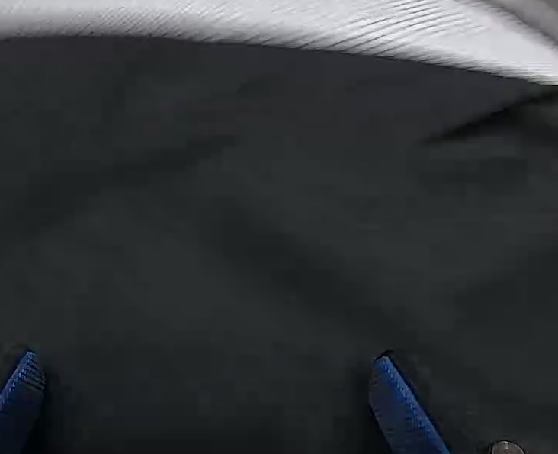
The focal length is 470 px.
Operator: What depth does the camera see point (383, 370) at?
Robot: approximately 11.3 centimeters
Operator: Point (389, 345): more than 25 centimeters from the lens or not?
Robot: no
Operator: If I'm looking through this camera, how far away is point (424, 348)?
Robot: approximately 13.8 centimeters
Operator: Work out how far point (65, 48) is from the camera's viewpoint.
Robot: approximately 23.3 centimeters
